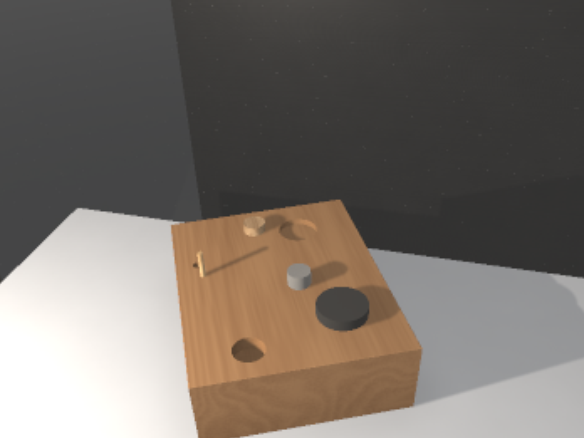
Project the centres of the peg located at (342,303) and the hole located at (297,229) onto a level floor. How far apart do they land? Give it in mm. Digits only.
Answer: 123
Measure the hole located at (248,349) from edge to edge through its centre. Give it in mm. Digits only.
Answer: 26
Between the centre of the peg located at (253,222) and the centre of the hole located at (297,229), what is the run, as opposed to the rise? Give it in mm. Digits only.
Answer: 41
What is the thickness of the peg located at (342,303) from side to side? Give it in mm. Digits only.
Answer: 41
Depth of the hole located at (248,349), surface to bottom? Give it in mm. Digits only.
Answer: 12
